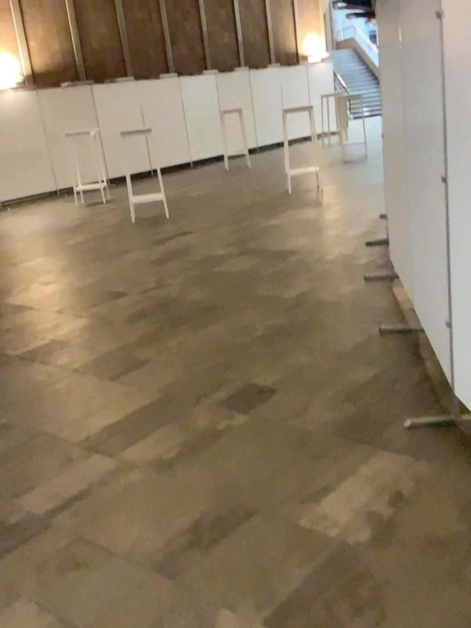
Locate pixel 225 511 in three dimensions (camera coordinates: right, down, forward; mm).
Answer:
(-35, 725, 2617)

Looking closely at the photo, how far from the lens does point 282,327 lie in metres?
4.45

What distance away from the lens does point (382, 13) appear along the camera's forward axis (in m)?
3.62

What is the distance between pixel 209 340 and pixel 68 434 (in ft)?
3.86

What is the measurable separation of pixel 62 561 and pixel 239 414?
3.92ft

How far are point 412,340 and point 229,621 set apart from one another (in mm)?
2364

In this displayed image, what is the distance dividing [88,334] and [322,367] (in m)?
1.64

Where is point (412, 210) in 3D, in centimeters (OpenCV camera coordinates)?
(94, -55, 376)

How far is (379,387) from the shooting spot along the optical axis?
351cm

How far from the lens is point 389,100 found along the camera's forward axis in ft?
12.1

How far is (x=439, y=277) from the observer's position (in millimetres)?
3187

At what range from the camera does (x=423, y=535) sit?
236cm

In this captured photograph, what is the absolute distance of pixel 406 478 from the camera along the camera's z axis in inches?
106

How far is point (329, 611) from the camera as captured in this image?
208 centimetres

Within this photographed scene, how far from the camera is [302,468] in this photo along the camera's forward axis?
9.37ft

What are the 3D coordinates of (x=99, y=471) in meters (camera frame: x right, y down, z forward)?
(-0.59, 0.68, 3.06)

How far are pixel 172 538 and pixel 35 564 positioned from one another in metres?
0.47
